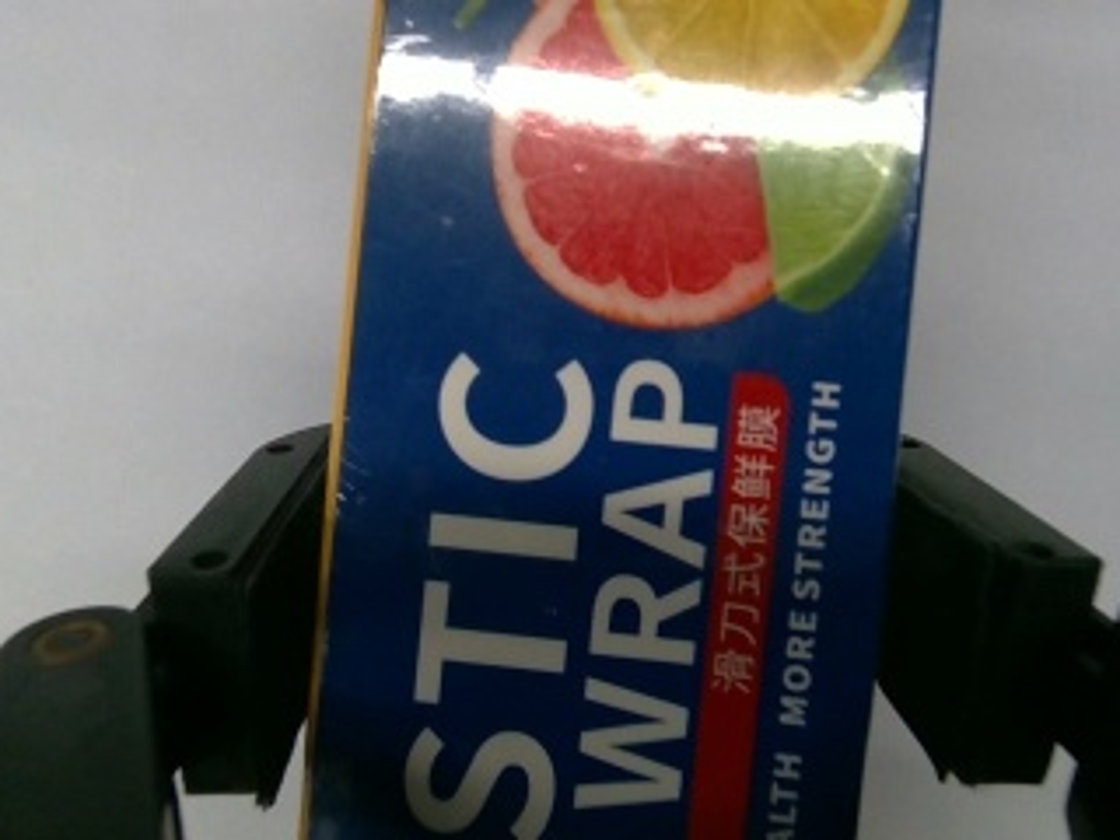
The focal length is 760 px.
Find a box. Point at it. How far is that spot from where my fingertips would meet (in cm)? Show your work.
Where the fingertips would meet: at (580, 464), depth ≈ 11.2 cm
Box: at (621, 351), depth ≈ 6.4 cm
Forward = object depth - fingertip depth = 6.4 - 11.2 = -4.8 cm
Right of the fingertips ≈ 0.0 cm
Down from the fingertips ≈ -1.2 cm
Straight-line distance = √(forward² + right² + down²) = √((-4.8)² + 0.0² + (-1.2)²) = 4.9 cm
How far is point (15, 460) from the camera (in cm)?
12.9
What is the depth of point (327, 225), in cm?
12.6
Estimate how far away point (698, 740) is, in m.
0.069
